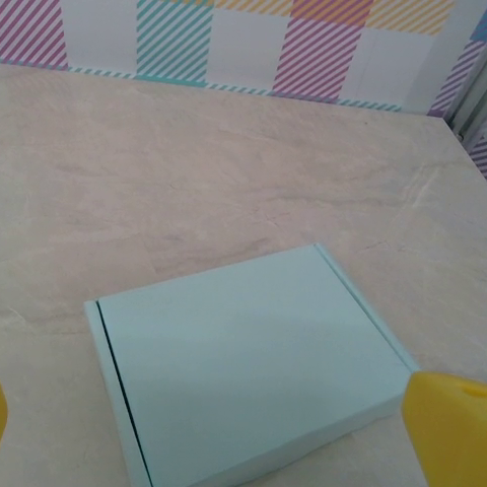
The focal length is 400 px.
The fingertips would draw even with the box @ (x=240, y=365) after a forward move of 3.3 in.
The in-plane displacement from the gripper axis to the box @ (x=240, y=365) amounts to 0.8 in to the right and 2.7 in down.
